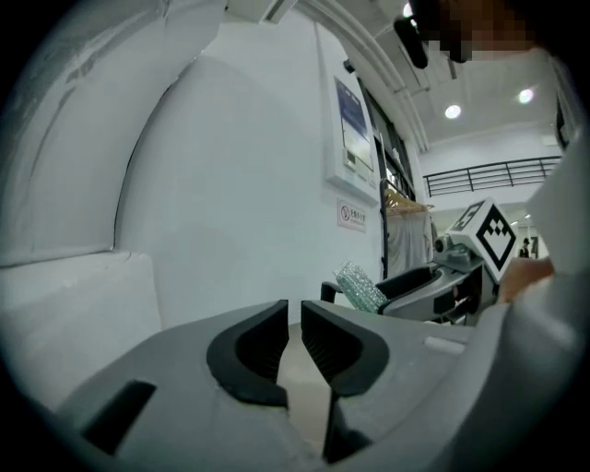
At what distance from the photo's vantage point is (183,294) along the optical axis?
233 millimetres

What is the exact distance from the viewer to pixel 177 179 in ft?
0.782

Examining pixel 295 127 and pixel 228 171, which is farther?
pixel 295 127

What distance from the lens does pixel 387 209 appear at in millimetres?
948

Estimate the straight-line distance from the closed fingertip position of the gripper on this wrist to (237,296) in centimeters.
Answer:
26.0

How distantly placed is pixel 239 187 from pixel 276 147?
188mm

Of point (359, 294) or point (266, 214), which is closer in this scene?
point (359, 294)

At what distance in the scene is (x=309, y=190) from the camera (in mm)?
476

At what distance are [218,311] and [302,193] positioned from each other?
0.416 metres

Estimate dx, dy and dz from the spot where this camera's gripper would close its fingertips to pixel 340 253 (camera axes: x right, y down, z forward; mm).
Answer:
(180, 30, 441)

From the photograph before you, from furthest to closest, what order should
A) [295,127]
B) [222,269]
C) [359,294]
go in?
1. [295,127]
2. [222,269]
3. [359,294]

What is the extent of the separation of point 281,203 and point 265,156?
0.149 m

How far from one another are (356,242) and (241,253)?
1.714 feet

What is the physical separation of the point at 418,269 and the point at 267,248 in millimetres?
325

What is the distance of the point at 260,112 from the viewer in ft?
1.196

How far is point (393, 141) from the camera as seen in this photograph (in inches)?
118.10

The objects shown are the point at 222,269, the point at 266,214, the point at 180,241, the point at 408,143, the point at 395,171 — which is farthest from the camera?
the point at 408,143

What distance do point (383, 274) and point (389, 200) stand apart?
1.799ft

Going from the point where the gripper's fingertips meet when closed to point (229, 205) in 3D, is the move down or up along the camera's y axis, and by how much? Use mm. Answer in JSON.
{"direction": "up", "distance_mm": 120}

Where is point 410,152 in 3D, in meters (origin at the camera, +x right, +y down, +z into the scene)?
(3.923, -2.718, 3.510)

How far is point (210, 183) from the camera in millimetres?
285

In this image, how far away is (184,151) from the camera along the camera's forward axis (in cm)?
24.4

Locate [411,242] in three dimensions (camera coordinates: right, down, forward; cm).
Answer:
(89.9, 7.8, 88.6)

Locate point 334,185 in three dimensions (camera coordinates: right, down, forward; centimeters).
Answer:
(16.9, -20.1, 56.6)

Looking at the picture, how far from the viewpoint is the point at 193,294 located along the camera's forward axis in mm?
244

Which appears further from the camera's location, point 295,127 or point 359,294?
point 295,127

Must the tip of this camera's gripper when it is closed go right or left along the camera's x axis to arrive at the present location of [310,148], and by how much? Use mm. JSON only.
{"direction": "right", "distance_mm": 52}
